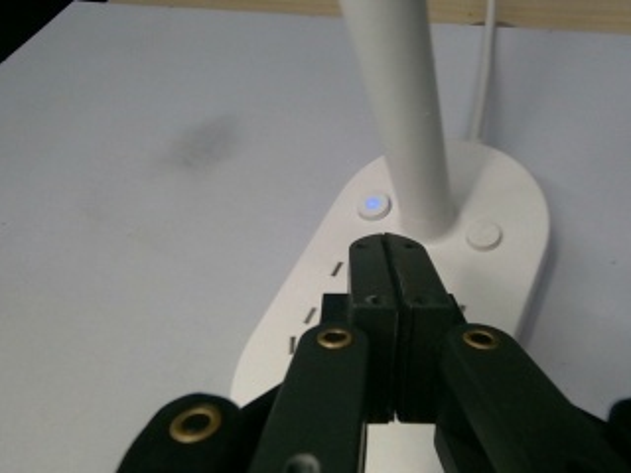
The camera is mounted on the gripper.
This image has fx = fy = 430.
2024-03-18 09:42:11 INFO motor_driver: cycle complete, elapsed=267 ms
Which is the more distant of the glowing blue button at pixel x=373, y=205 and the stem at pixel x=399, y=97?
glowing blue button
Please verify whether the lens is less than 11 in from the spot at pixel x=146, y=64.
No.
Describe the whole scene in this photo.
A black gripper with brass-coloured fittings reaches in from the bottom of the view, over a white device with a rounded base, an upright post and round buttons, one of them lit blue. The device sits on a pale, slightly smudged surface, with a white cable running behind it and a strip of wood-coloured material along the top edge.
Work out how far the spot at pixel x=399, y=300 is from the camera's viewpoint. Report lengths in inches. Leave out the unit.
3.1
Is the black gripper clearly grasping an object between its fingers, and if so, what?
No, its fingers are closed together with nothing visible between them.
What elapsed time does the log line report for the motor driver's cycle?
267 ms
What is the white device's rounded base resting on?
A pale, flat surface
